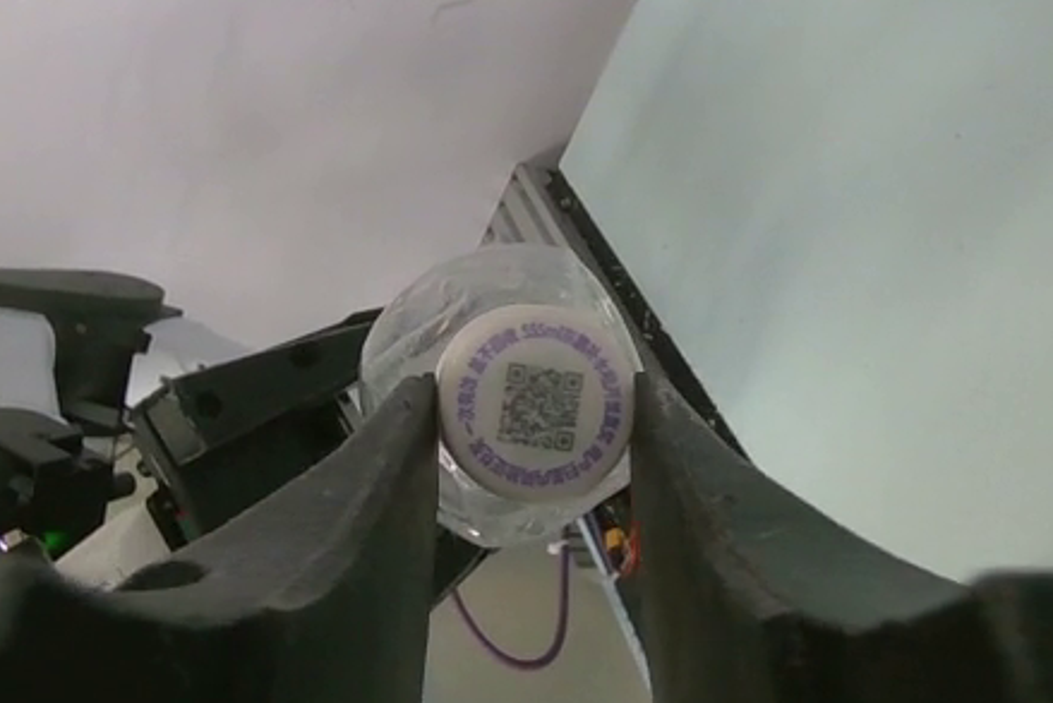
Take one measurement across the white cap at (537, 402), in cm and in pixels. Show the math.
Actual size ≈ 2.9 cm
Opposite edges: (537, 305), (537, 500)
Apparent size = 500 - 305 = 195 px
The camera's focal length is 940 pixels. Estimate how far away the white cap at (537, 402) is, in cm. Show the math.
Depth = focal length × actual size / apparent size = 940 × 2.9 / 195 = 14.0 cm
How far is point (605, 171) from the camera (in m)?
0.730
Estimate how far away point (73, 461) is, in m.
0.342
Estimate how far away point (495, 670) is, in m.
0.769
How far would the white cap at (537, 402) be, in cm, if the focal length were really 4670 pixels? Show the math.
Depth = focal length × actual size / apparent size = 4670 × 2.9 / 195 = 69.5 cm
